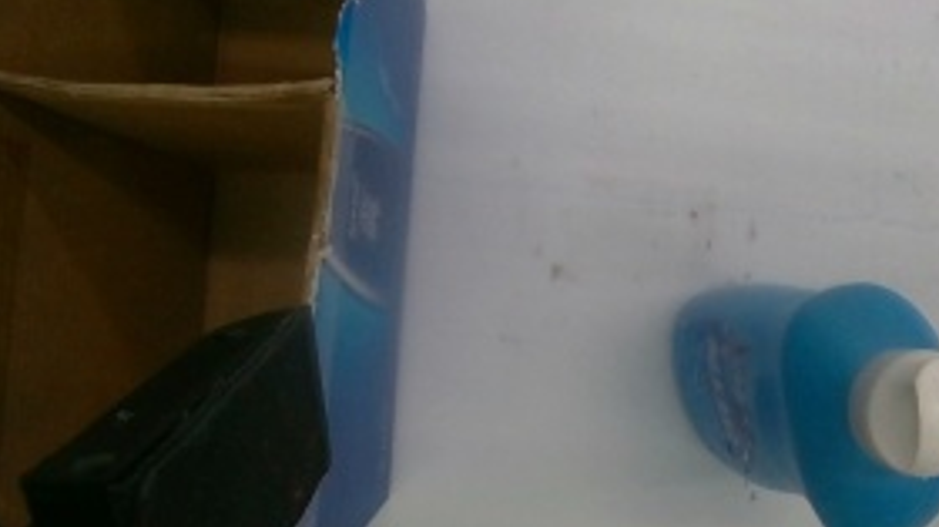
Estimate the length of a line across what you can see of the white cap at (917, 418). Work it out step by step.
True size ≈ 3.3 cm
Endpoints: (917, 350), (917, 474)
Size in the image = 474 - 350 = 124 px
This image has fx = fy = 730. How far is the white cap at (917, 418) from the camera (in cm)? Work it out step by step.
Distance from the camera = focal length × true size / size in the image = 730 × 3.3 / 124 = 19.4 cm
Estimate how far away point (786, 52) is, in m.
0.36
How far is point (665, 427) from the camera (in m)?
0.36
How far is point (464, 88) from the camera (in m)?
0.35
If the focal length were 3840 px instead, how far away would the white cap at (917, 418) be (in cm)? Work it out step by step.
Distance from the camera = focal length × true size / size in the image = 3840 × 3.3 / 124 = 102.2 cm
